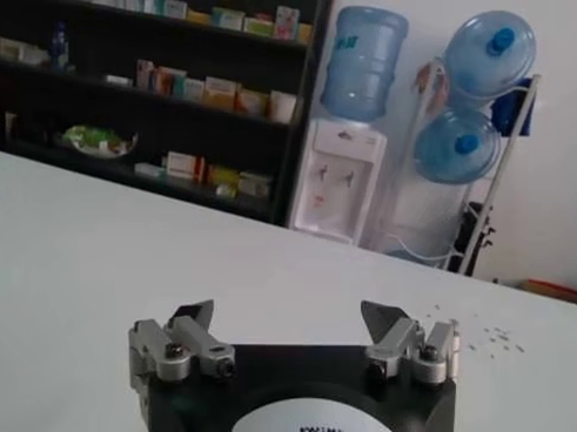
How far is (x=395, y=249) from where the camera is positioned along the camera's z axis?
177.0 cm

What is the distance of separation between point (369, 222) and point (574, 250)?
93.8 cm

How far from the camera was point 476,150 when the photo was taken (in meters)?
1.324

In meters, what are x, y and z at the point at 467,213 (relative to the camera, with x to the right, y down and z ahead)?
(0.784, -0.012, 1.747)

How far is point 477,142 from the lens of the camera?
4.217 feet

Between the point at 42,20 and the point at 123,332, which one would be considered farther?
the point at 42,20

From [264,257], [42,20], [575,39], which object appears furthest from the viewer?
[42,20]

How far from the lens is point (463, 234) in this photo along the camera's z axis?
175.1cm

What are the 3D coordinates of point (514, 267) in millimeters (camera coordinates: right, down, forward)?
(1065, 242, 1879)

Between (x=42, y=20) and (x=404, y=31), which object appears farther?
(x=42, y=20)

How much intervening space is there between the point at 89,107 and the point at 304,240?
1.837 m

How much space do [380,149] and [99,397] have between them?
133.6 cm

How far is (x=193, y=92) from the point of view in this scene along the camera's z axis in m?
1.778

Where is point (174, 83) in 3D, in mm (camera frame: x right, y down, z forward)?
(-539, -623, 1816)

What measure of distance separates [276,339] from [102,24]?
79.92 inches

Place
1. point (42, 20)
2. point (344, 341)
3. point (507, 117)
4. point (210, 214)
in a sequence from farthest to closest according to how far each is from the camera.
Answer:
point (42, 20), point (507, 117), point (210, 214), point (344, 341)

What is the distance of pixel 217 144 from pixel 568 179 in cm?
157.3

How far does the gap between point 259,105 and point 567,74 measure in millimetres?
1257

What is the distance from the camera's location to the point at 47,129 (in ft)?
6.249

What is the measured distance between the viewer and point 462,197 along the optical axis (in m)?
1.794

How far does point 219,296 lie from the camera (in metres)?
0.409

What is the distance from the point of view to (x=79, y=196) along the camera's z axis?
0.576 m

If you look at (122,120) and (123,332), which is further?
(122,120)
